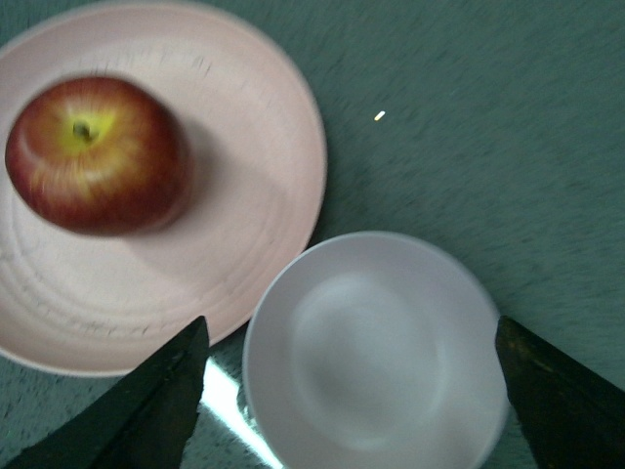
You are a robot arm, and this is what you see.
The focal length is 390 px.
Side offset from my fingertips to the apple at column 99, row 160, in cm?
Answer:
left 10.1
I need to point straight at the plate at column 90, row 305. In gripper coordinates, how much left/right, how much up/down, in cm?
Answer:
left 13.7, then down 7.5
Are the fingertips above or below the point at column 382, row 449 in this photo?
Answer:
above
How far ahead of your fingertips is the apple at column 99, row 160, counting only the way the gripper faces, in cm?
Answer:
8.6
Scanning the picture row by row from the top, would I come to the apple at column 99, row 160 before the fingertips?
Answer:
yes
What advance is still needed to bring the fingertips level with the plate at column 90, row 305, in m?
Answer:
0.098
